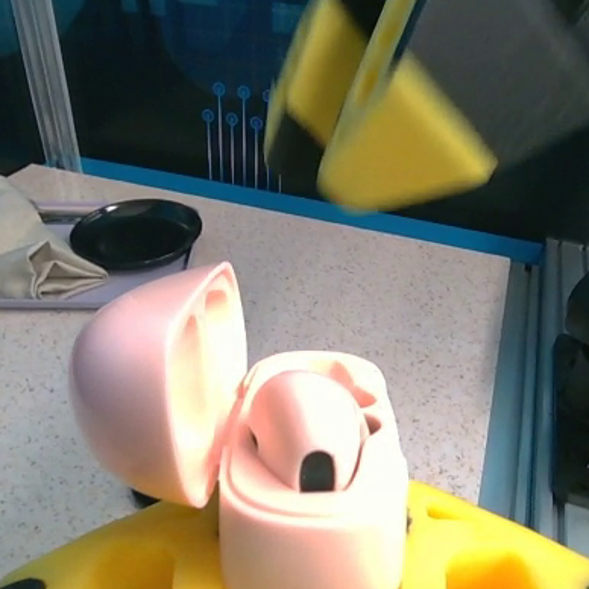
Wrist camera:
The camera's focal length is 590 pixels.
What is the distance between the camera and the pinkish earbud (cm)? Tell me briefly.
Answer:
Looking through the camera, the pinkish earbud is about 5.8 cm away.
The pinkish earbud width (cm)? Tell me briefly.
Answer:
The span of the pinkish earbud from edge to edge is 1.2 cm.
